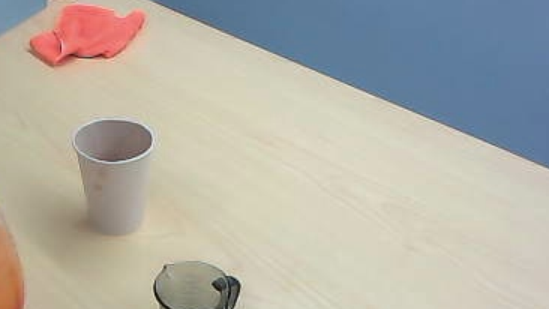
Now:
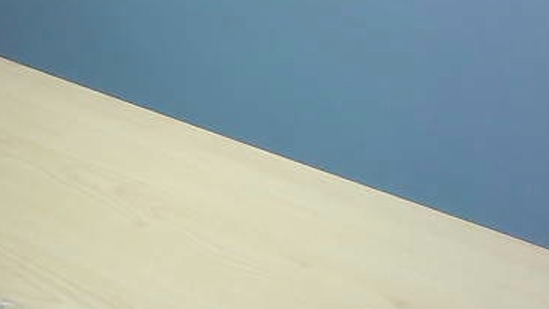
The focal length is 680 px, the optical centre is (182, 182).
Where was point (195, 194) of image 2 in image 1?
[474, 220]
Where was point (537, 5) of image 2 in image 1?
out of view
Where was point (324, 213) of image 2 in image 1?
out of view
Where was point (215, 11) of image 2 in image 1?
out of view
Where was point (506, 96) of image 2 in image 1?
out of view
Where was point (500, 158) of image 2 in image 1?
out of view
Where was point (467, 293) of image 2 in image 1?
out of view
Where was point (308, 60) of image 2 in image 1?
out of view
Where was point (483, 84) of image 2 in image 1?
out of view
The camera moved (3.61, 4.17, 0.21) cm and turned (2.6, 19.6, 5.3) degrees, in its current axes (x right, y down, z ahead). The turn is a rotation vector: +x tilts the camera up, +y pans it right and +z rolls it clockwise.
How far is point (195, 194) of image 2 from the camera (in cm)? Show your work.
Same point in image 1: (474, 220)
Lens distortion: small
Corrected for the turn = (474, 220) rotated by (-2.6, -19.6, -5.3) degrees = (229, 232)
Disparity in y = 232 - 194 = 38 px
Pixels from centre = 232 - 182 = 50 px
Depth = (focal length * move down - pixels from centre * move ahead) / disparity = (680 * 4.17 - 50 * 0.21) / 38 = (2835.6 - 10.5) / 38 = 2825.1 / 38 = 74.3 cm
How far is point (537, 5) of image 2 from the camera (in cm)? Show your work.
Same point in image 1: out of view, so can't triangulate
Estimated depth ≈ 145.8 cm
